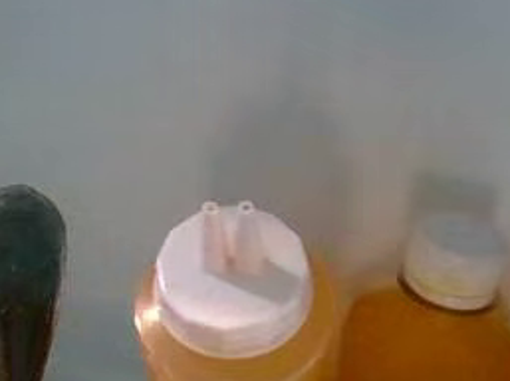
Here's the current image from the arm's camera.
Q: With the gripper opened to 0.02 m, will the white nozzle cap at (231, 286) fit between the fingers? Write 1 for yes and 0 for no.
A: 0
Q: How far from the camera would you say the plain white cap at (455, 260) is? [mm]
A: Close to 220 mm.
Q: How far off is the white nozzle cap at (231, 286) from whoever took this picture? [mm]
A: Close to 204 mm.
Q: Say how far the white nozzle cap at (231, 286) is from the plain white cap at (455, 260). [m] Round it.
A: Roughly 0.06 m.
